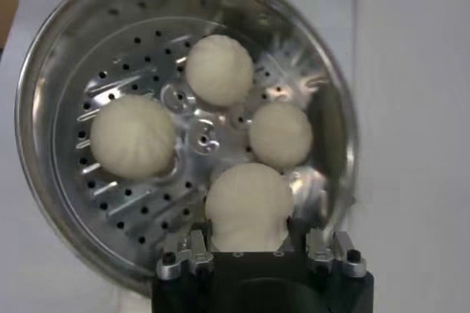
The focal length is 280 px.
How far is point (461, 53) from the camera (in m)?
0.466
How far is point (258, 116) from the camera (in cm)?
31.3
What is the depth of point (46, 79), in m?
0.214
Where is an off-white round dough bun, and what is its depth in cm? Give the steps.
Pixel: (133, 132)
Edge pixels: (90, 136), (175, 136)
Span in pixels = 175 - 90 = 85 px
True span ≈ 7.2 cm
Depth = focal length × true span / span in pixels = 280 × 7.2 / 85 = 23.7 cm
